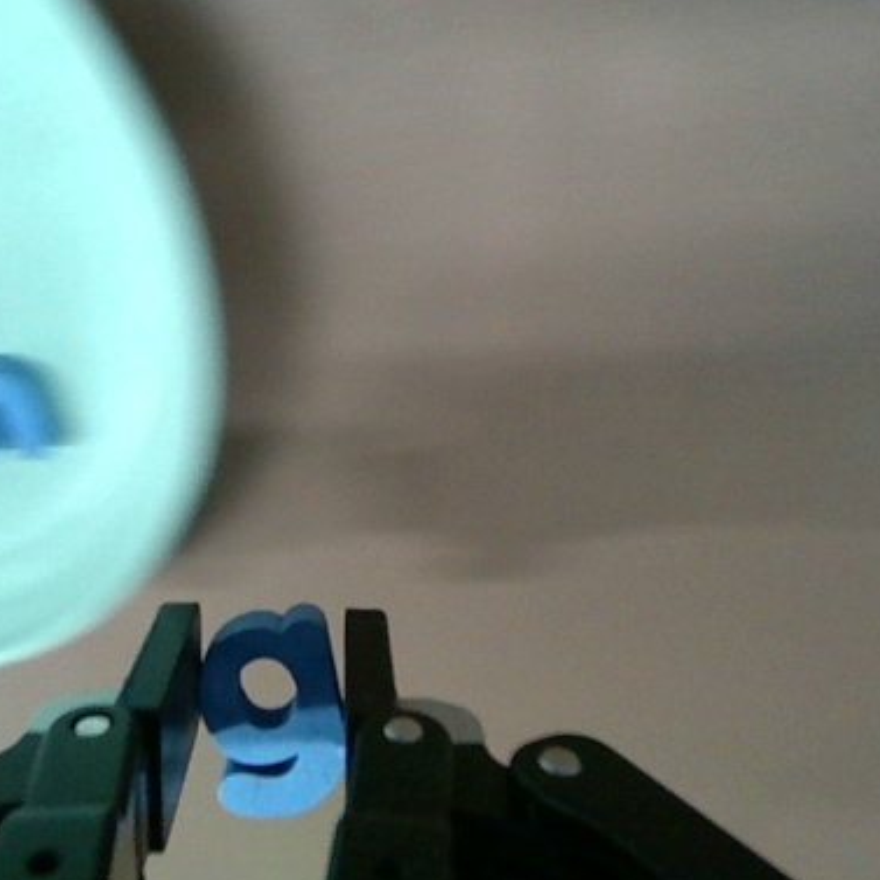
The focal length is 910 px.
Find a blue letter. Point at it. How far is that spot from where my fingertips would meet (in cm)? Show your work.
Where the fingertips would meet: pixel (270, 685), depth ≈ 16.4 cm
Blue letter: pixel (285, 752), depth ≈ 14.4 cm
Forward = object depth - fingertip depth = 14.4 - 16.4 = -2.0 cm
Right of the fingertips ≈ 0.4 cm
Down from the fingertips ≈ 0.3 cm
Distance = √(forward² + right² + down²) = √((-2.0)² + 0.4² + 0.3²) = 2.1 cm
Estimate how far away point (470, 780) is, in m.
0.114
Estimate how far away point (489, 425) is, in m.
0.195
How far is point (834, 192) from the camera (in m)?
0.162
